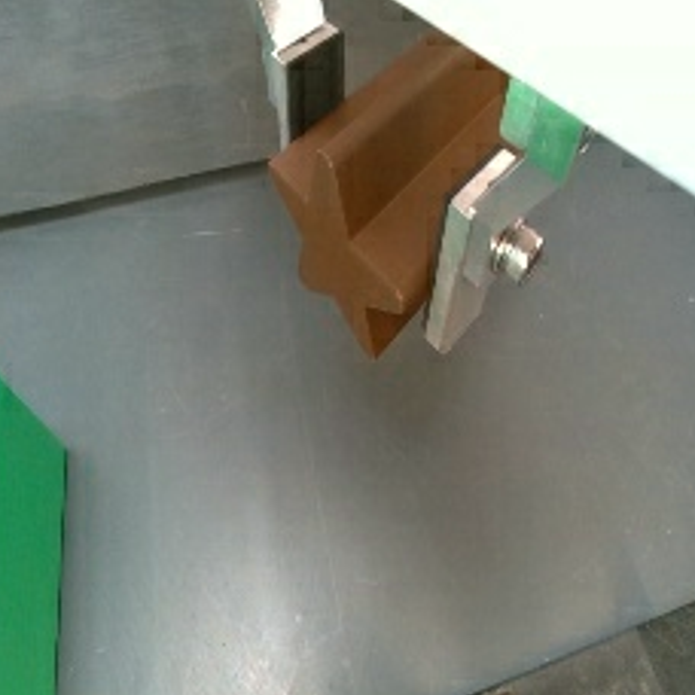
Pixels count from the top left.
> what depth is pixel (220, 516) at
189mm
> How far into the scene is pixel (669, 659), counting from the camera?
158mm
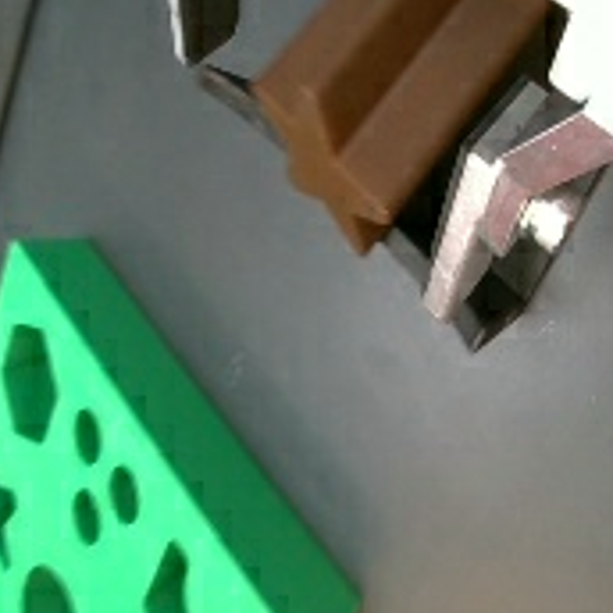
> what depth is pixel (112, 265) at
336mm
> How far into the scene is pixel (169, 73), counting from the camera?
303mm
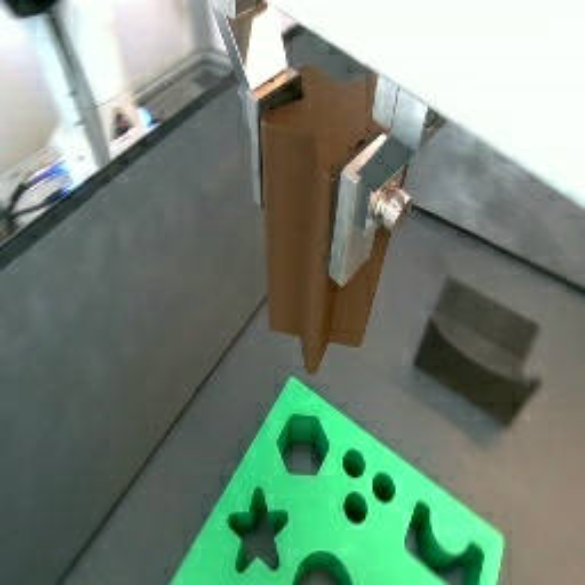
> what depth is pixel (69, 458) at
358mm
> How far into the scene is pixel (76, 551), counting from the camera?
357mm
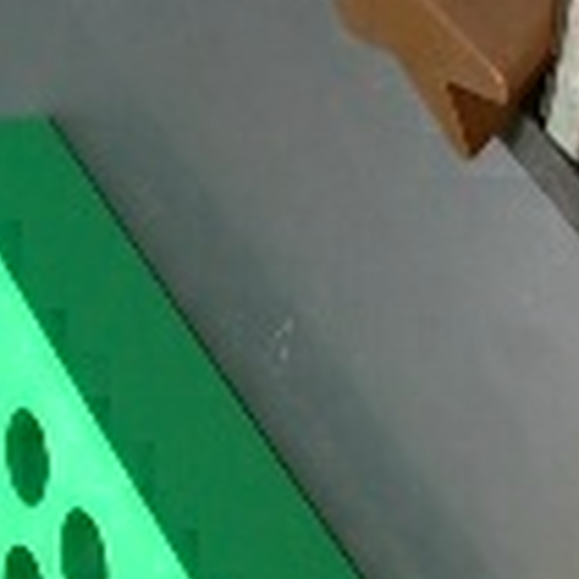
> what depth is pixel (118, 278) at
297mm
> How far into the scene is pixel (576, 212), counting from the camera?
143mm
